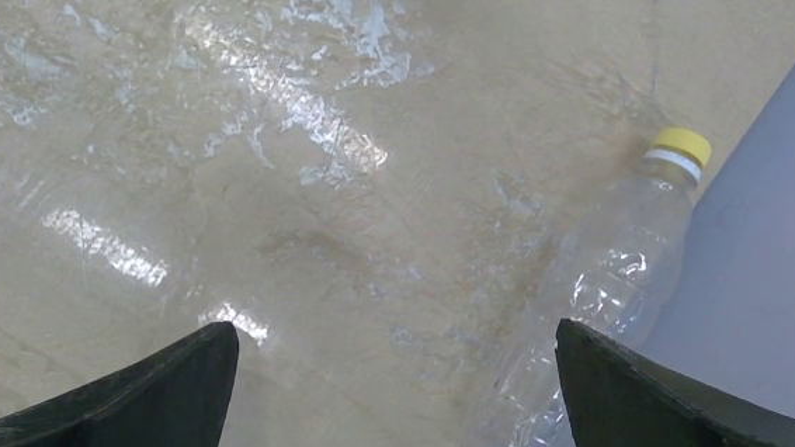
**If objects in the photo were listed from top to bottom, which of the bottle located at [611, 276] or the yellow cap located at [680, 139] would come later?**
The bottle

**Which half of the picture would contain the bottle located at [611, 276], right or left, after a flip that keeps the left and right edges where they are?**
Right

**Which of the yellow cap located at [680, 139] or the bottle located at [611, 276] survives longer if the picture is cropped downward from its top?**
The bottle

